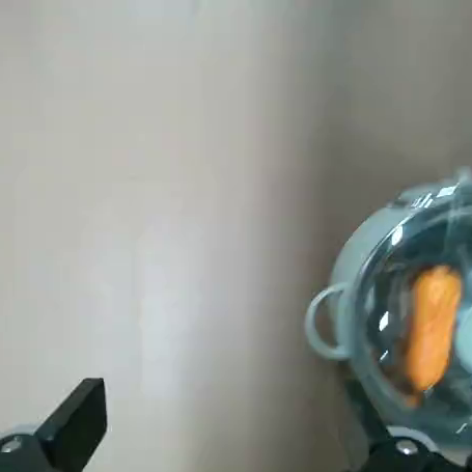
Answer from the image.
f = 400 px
> Report the depth value at the lid. (Unit: cm)
42.8 cm
> If the gripper were to line up with the lid, would it shift left or right?
Right
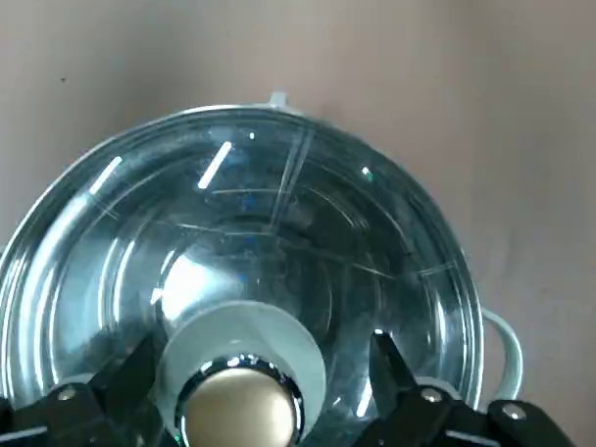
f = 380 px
> Report the depth value at the lid @ x=207, y=207. (Unit: cm)
21.3 cm
> If the gripper were to line up with the lid @ x=207, y=207, would it shift left or right?
Left
